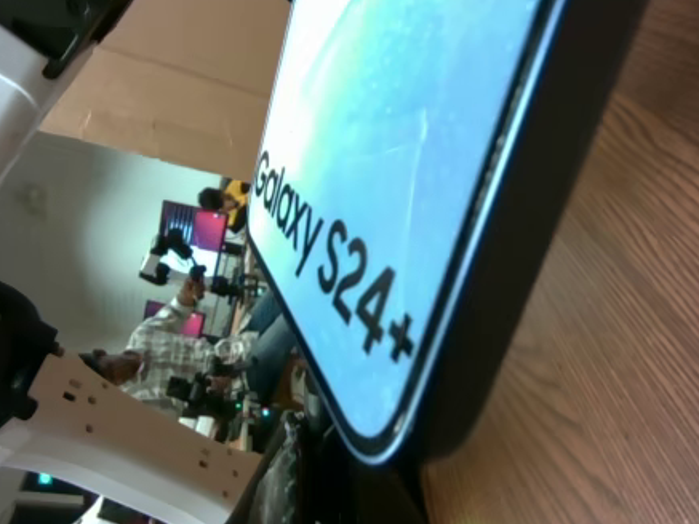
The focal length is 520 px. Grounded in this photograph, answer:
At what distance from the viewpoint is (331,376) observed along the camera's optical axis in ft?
0.181

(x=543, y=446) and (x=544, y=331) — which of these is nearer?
(x=543, y=446)

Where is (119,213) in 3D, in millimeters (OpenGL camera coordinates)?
(-1685, 357, -3766)

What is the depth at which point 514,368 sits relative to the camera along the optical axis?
38.4 centimetres

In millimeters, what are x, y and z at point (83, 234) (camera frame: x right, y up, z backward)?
(-1948, 206, -3769)

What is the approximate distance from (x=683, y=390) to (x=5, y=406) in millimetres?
354

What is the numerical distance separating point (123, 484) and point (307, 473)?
1.066 feet

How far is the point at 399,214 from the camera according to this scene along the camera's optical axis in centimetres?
4.8

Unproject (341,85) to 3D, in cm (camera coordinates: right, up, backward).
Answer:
(-0.1, 2.3, -6.7)

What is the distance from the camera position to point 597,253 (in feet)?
1.072

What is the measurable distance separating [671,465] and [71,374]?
34.1 cm

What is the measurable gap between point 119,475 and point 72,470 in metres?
0.028

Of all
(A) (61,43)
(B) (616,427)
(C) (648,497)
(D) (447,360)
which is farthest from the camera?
(B) (616,427)

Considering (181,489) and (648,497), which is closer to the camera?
(648,497)

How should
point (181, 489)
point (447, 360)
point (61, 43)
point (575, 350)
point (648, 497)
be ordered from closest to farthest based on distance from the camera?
point (447, 360) → point (61, 43) → point (648, 497) → point (575, 350) → point (181, 489)

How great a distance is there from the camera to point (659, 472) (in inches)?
10.01

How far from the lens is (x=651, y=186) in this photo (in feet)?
0.971

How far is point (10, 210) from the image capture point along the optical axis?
3728 millimetres

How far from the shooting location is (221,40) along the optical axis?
0.748 metres

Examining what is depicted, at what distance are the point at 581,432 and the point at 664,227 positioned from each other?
0.416ft

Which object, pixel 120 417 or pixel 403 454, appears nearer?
pixel 403 454

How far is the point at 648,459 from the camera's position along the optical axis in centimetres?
26.1

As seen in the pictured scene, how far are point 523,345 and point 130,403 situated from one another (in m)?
0.279
